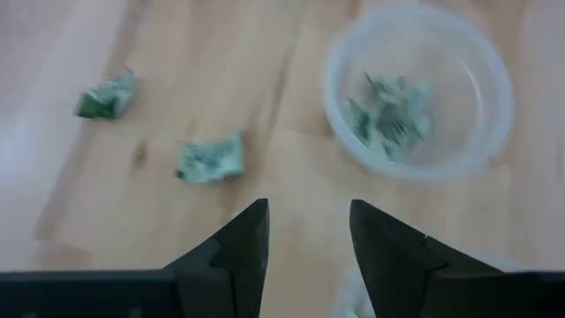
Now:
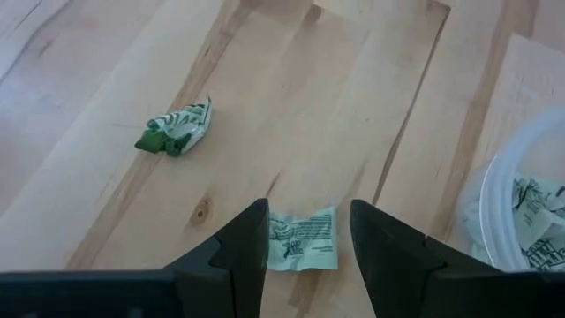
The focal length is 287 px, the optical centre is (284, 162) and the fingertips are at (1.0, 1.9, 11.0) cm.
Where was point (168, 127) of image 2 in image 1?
[100, 97]
